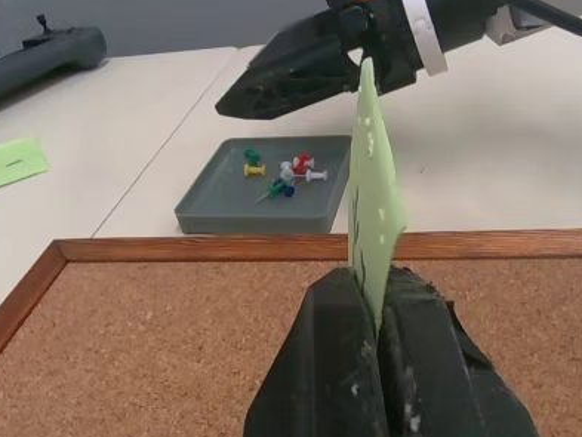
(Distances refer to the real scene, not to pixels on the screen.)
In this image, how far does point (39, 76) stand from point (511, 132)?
47.5 centimetres

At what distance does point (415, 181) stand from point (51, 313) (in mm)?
205

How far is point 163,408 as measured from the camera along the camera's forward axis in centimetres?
21.7

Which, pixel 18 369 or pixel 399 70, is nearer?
pixel 18 369

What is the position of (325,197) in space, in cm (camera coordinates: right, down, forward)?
(1.9, -1.1, 33.2)

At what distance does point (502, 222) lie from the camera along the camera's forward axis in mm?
291

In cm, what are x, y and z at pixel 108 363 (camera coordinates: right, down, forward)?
(-7.4, 6.0, 24.2)

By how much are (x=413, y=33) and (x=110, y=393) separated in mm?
207

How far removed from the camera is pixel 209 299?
0.863 ft

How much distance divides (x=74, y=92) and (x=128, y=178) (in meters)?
0.235

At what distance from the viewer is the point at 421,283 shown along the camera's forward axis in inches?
3.23

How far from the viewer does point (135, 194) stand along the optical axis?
0.390m

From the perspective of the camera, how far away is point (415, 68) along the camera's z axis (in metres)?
0.295

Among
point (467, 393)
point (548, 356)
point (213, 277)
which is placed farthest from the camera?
point (213, 277)

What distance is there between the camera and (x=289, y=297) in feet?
0.836

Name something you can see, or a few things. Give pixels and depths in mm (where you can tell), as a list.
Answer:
- pushpins (285,171): 358 mm
- tray (228,190): 360 mm
- green note (370,187)

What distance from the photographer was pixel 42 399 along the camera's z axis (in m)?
0.232

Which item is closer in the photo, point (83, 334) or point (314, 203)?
point (83, 334)
